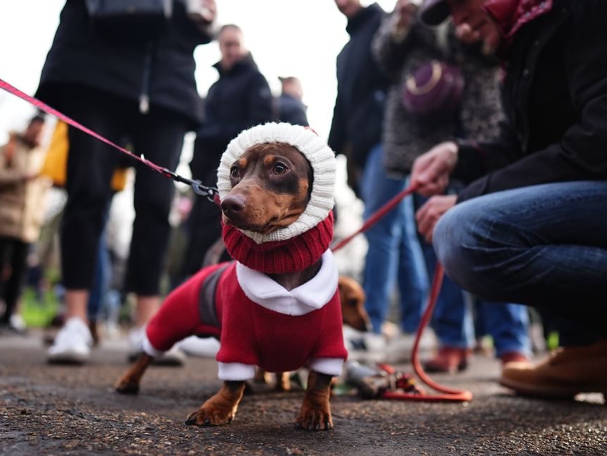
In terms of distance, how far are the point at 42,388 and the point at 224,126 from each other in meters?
2.27

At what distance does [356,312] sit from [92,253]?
137 centimetres

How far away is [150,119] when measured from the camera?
309 cm

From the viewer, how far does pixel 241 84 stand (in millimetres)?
4037

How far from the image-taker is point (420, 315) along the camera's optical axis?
12.4 feet

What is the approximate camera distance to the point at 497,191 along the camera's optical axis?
74.1 inches

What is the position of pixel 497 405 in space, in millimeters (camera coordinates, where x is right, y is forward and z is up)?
(668, 2018, -613)

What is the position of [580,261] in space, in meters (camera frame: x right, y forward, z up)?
(0.79, 1.67, -0.10)

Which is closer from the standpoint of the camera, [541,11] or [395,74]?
[541,11]

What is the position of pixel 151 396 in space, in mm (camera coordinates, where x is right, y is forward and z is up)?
(-522, 2040, -581)

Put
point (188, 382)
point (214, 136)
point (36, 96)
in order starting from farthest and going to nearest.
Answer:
point (214, 136) > point (36, 96) > point (188, 382)

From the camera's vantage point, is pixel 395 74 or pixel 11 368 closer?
pixel 11 368

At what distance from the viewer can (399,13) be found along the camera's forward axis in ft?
10.9

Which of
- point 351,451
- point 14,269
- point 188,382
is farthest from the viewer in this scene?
point 14,269

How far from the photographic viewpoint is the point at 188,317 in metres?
1.94

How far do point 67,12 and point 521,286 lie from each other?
260cm

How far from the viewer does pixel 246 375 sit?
1540 millimetres

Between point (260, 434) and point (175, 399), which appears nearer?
point (260, 434)

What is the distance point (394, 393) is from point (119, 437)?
1.12m

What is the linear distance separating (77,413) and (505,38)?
173 centimetres

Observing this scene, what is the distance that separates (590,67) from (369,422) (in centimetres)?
118

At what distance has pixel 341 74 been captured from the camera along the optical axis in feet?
13.2

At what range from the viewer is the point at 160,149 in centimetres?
307
